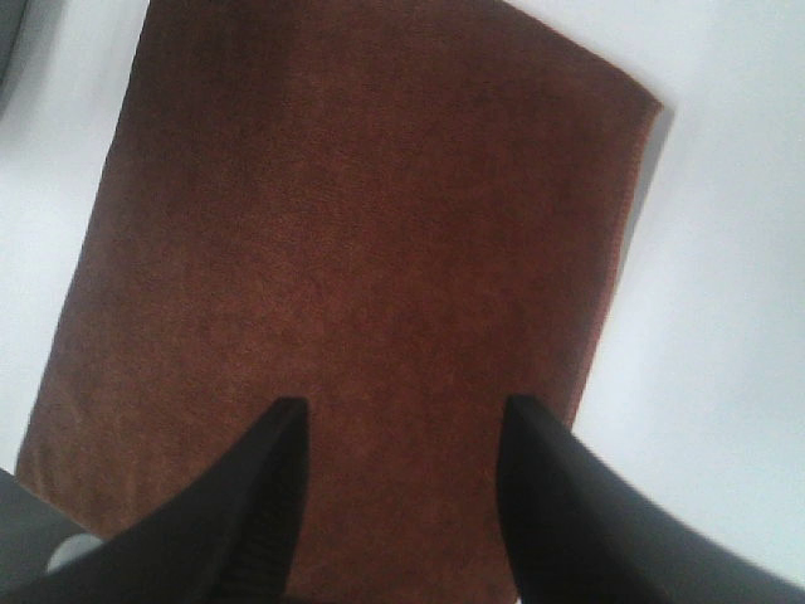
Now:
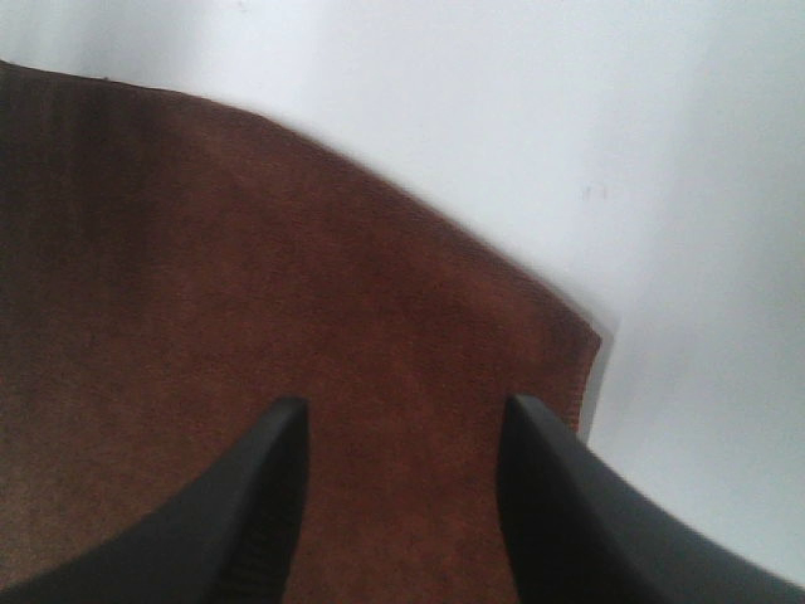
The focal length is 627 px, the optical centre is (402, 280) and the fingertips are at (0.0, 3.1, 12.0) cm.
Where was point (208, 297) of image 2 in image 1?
[337, 96]
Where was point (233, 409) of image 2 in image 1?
[354, 182]
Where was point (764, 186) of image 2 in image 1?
out of view
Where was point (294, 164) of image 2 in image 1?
out of view
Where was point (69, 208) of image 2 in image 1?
[225, 26]
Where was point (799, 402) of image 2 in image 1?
out of view
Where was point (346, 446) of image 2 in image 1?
[445, 209]
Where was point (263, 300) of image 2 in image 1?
[382, 97]
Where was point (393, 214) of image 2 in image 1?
[493, 16]
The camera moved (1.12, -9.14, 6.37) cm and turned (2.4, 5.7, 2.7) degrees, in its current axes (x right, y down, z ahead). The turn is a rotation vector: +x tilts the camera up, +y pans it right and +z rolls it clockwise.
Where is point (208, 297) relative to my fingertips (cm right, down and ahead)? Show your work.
Match in image 1: (337, 96)
Lens distortion: small
Corrected for the turn = (337, 96) rotated by (-2.4, -5.7, -2.7) degrees = (266, 126)
Parallax in y = 126 − 297 = -171 px
Pixels from centre = 126 − 280 = -154 px
Depth = (focal length × move down − pixels from centre × move ahead) ÷ parallax = (627 × (-9.14) − (-154) × 6.37) ÷ (-171) = (-5730.78 − (-980.98)) ÷ (-171) = -4749.8 ÷ (-171) = 27.8 cm
Right of the camera = (x − centre x) × depth ÷ focal length = (208 − 402) × 27.8 ÷ 627 = -8.6 cm
Down from the camera = (y − centre y) × depth ÷ focal length = (297 − 280) × 27.8 ÷ 627 = 0.8 cm
From the fingertips = (right, down, depth) − fingertips = (-8.6, 0.8, 27.8) − (0.0, 3.1, 12.0) = (-8.6, -2.3, 15.8) cm
Is that point where the fingertips would close? no
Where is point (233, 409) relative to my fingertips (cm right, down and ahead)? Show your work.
Match in image 1: (354, 182)
Lens distortion: small
Corrected for the turn = (354, 182) rotated by (-2.4, -5.7, -2.7) degrees = (287, 212)
Parallax in y = 212 − 409 = -197 px
Pixels from centre = 212 − 280 = -68 px
Depth = (focal length × move down − pixels from centre × move ahead) ÷ parallax = (627 × (-9.14) − (-68) × 6.37) ÷ (-197) = (-5730.78 − (-433.16)) ÷ (-197) = -5297.62 ÷ (-197) = 26.9 cm
Right of the camera = (x − centre x) × depth ÷ focal length = (233 − 402) × 26.9 ÷ 627 = -7.3 cm
Down from the camera = (y − centre y) × depth ÷ focal length = (409 − 280) × 26.9 ÷ 627 = 5.5 cm
From the fingertips = (right, down, depth) − fingertips = (-7.3, 5.5, 26.9) − (0.0, 3.1, 12.0) = (-7.3, 2.4, 14.9) cm
Is that point where the fingertips would close? no
